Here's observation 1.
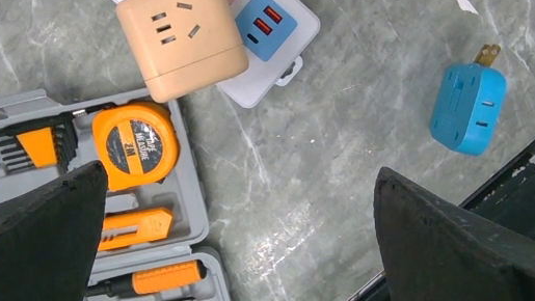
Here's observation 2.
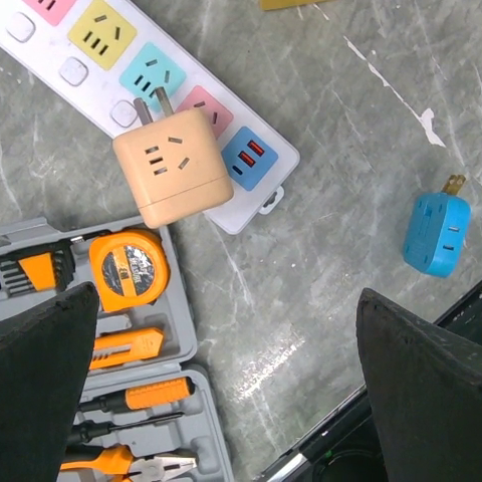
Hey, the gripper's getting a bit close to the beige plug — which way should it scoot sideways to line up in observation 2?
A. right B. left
B. left
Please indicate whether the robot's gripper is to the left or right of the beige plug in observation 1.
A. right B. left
A. right
